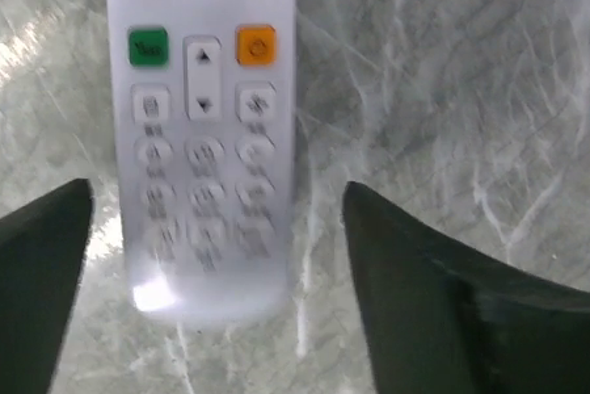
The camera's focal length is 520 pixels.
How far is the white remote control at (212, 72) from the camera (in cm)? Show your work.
Physical size ≈ 4.6 cm
Edges: (112, 72), (294, 72)
Apparent size = 294 - 112 = 182 px
Depth = focal length · physical size / apparent size = 520 · 4.6 / 182 = 13.1 cm
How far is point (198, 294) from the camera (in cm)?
14.6
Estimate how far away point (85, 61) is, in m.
0.154
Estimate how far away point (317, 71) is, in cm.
15.7
